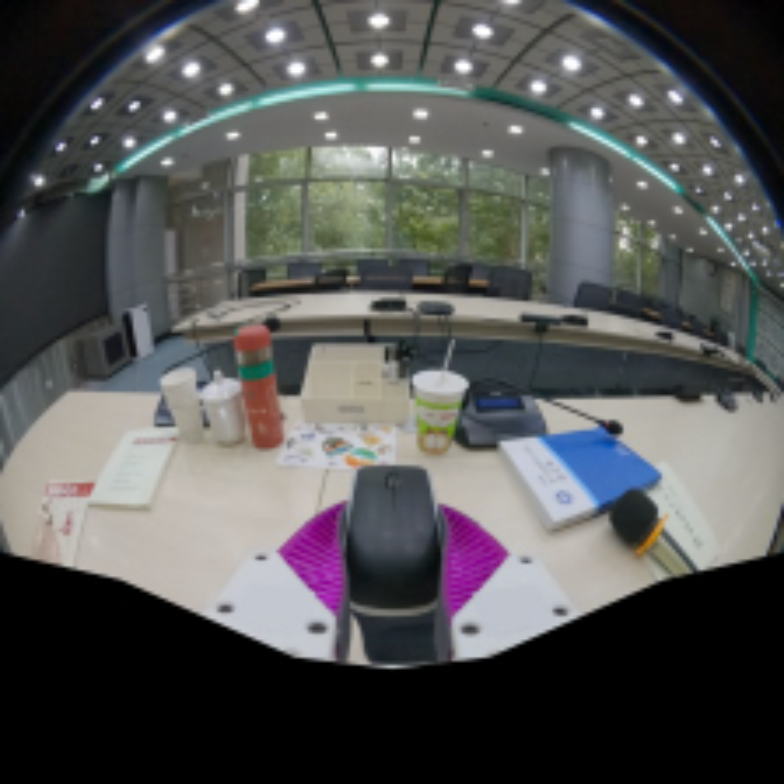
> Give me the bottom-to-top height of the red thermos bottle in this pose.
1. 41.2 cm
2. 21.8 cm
2
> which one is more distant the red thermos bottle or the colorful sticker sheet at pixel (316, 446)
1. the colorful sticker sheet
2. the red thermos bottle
1
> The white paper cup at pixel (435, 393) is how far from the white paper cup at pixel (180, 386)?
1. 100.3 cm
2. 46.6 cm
2
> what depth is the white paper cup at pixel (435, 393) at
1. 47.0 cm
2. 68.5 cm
1
